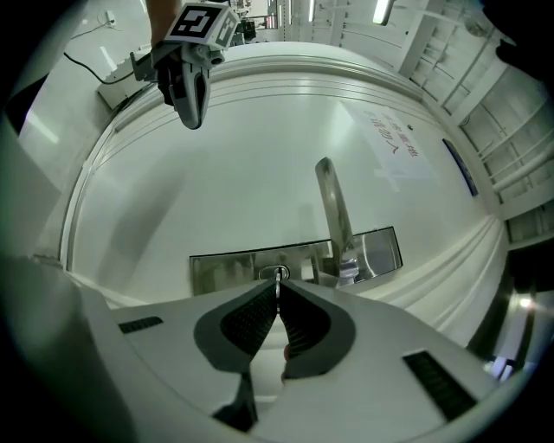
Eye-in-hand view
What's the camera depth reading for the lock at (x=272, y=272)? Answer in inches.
about 6.2 inches
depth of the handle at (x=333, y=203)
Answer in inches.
about 4.9 inches
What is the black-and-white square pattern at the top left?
It is a visual tracking marker mounted on a gripper.
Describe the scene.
A wide fisheye view shows a gripper in front of a large white door with a shiny metal plate and lever handle. A second gripper reaches in from the upper left, and a sign with red writing is on the door. Bright lights and white structural beams are visible around the edges.
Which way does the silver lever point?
Upward, leaning slightly left
